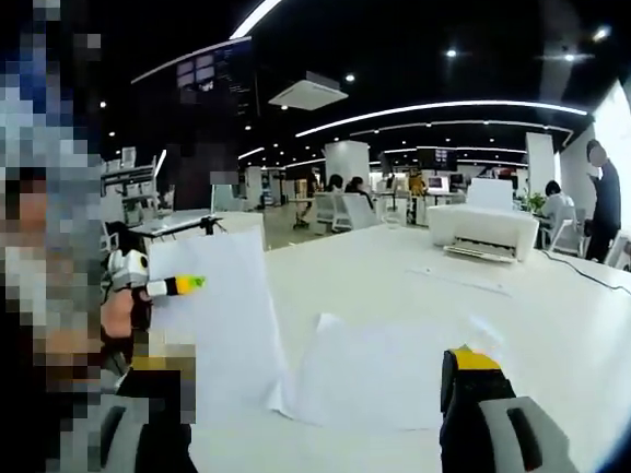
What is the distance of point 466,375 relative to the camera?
65mm

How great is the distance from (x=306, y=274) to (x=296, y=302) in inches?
5.71

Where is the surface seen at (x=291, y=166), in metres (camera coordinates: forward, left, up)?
(5.365, 0.578, 1.693)

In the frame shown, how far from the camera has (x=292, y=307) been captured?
1.322ft

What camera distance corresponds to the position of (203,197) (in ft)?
2.522

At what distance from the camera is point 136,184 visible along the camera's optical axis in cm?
345.3

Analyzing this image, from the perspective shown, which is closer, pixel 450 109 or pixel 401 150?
pixel 450 109

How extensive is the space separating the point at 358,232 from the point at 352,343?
823 millimetres

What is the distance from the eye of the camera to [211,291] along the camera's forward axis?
1.058 feet

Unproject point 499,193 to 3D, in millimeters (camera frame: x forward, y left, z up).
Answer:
(752, -794, 198)

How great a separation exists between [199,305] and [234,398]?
0.534ft

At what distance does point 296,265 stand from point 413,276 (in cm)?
31.3

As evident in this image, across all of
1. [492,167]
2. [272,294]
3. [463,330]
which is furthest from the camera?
[492,167]

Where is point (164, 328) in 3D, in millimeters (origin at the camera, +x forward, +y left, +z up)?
(283, 238, -141)

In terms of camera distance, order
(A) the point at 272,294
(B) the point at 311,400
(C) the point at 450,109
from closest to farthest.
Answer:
(B) the point at 311,400
(A) the point at 272,294
(C) the point at 450,109

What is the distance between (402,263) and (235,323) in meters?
0.468

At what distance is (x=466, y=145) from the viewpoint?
15.781 ft

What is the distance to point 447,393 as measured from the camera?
6.8 centimetres

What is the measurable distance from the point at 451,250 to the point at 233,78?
981 millimetres

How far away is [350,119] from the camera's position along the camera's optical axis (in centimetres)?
447.8

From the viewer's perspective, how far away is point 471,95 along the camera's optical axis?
2740 mm

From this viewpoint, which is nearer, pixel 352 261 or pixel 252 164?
pixel 352 261
